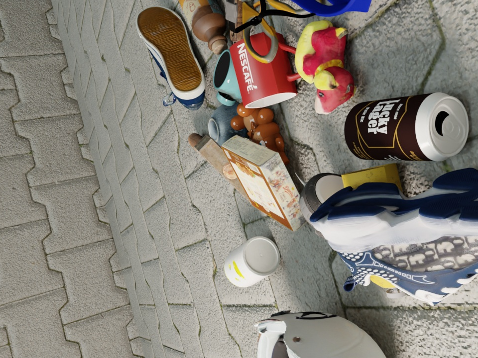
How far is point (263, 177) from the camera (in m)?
0.77
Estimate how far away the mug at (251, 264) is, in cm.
91.8
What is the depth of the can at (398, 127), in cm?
51.4
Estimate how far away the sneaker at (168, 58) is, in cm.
107.2
